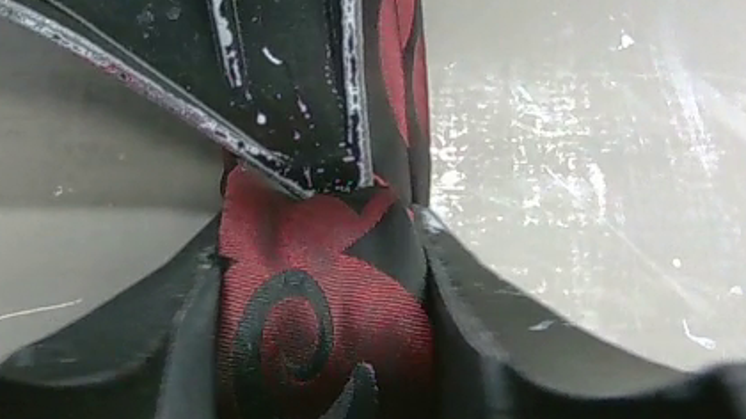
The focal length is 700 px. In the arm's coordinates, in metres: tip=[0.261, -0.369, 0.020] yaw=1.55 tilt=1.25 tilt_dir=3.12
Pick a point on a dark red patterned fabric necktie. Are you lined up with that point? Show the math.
Dark red patterned fabric necktie: pixel (324, 339)
Where the gripper would land if lowered vertically: (327, 227)
Offset right in the image ≈ 0.001 m
Offset up in the image ≈ -0.028 m
Image right, in the arm's axes = (cos(yaw), sin(yaw)) = (cos(1.55), sin(1.55)) = (0.021, 1.000)
Image up, in the arm's axes = (-sin(yaw), cos(yaw)) = (-1.000, 0.021)
Move = offset right * image right + offset up * image up = 0.001 * (0.021, 1.000) + (-0.028) * (-1.000, 0.021) = (0.028, 0.000) m
New position = tip + move = (0.261, -0.369) + (0.028, 0.000) = (0.289, -0.369) m
Distance to move = sqrt(0.028^2 + 0.000^2) = 0.028 m
Lined up (within 0.02 m)? 0.028 >= 0.02, so no
